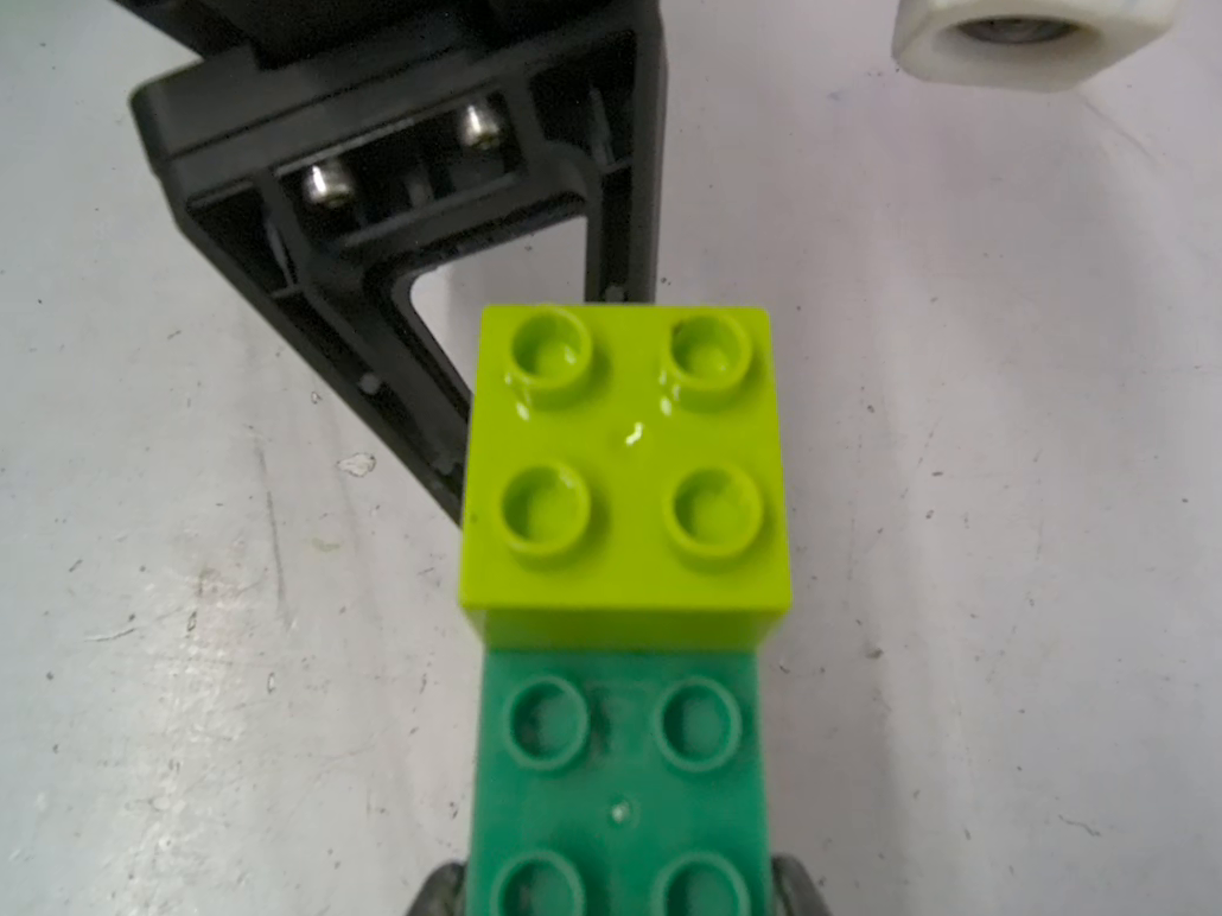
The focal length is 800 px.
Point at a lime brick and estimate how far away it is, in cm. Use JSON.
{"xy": [623, 509], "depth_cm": 7.7}
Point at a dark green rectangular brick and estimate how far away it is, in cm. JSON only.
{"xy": [623, 796], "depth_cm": 7.8}
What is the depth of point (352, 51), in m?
0.094
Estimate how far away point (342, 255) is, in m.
0.104
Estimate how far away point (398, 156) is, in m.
0.102
